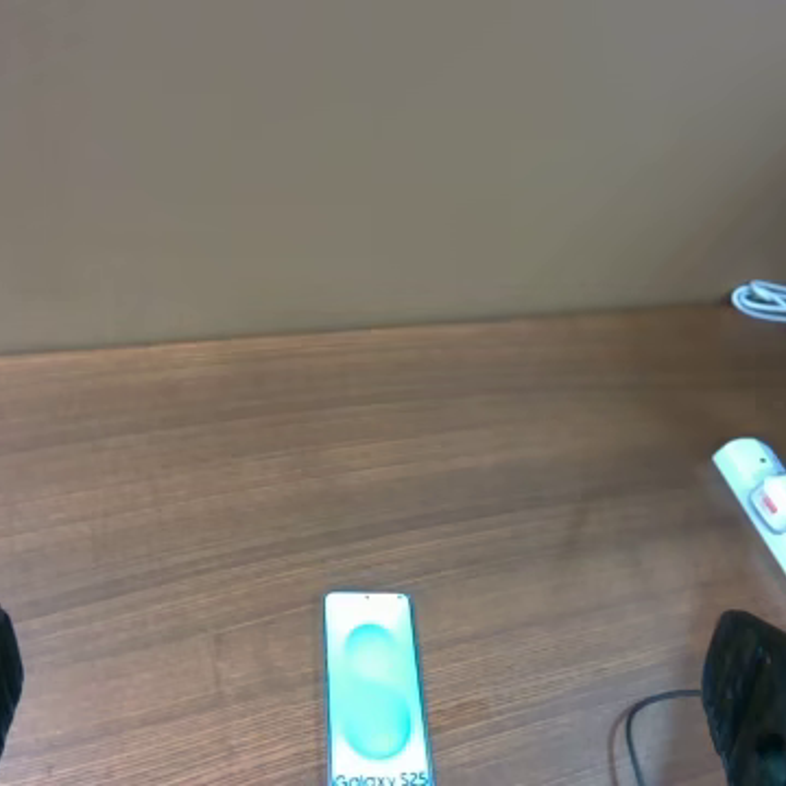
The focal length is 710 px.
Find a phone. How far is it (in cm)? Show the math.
Pixel: (378, 730)
Edge pixels: (328, 689), (420, 688)
Apparent size = √((420 - 328)² + (689 - 688)²) = 92 px
Real size ≈ 6.7 cm
Depth = focal length × real size / apparent size = 710 × 6.7 / 92 = 51.7 cm
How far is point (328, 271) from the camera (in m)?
0.657
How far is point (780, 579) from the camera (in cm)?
65.7
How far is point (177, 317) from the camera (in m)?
0.647
